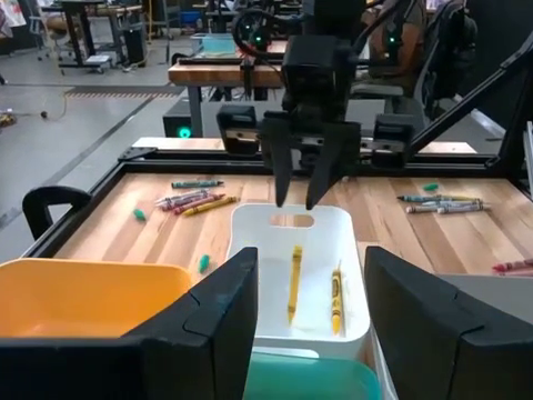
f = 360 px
**Question:** Going by the picture, should the orange bin seen at (39,298) be shifted left or right to make it less off-centre?
**Answer:** right

**Question:** Were the photo reflected across its vertical midline, where would the orange bin seen at (39,298) end up, left or right?
**Answer:** right

